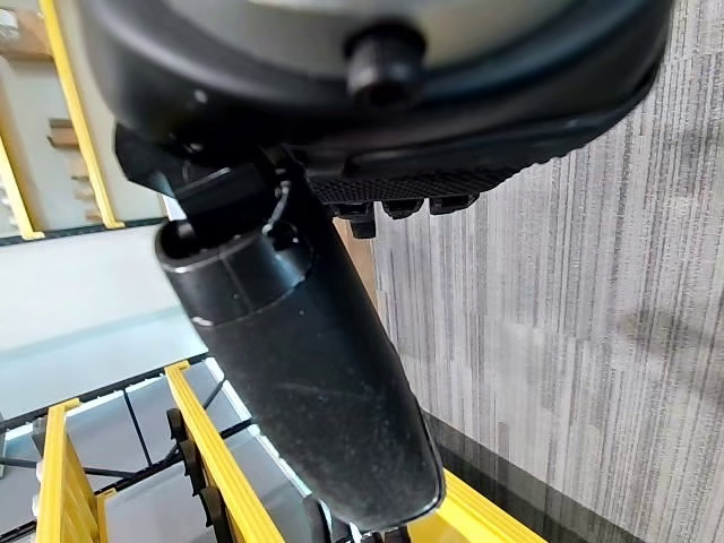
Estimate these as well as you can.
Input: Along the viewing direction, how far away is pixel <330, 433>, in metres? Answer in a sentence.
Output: The distance from the camera to pixel <330, 433> is 0.083 meters.
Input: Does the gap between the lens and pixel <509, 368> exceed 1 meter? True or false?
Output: false
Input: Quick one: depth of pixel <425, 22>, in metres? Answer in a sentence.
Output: Seen from the camera, pixel <425, 22> lies at a depth of 0.045 meters.
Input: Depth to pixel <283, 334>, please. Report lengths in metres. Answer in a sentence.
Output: From the lens, pixel <283, 334> is about 0.072 meters away.
